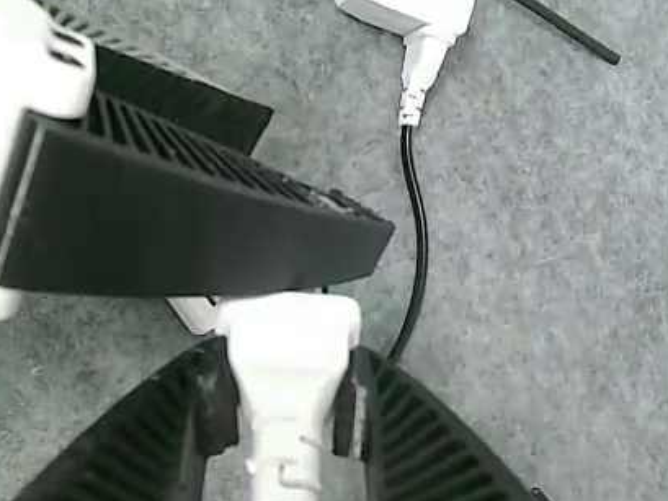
(1) Pixel (588, 270) — depth? Round it.
Solution: ~13 inches
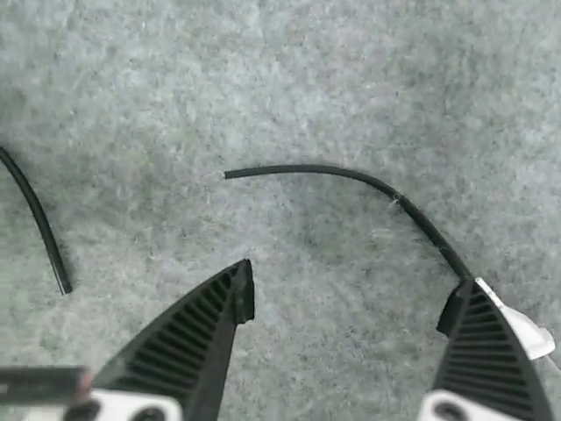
(2) Pixel (114, 210) — depth? Round it.
Solution: ~7 inches
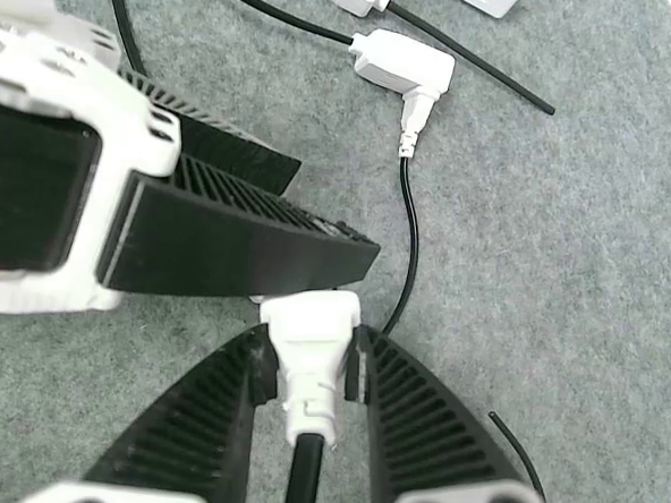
(3) Pixel (345, 150) — depth? Round it.
Solution: ~11 inches
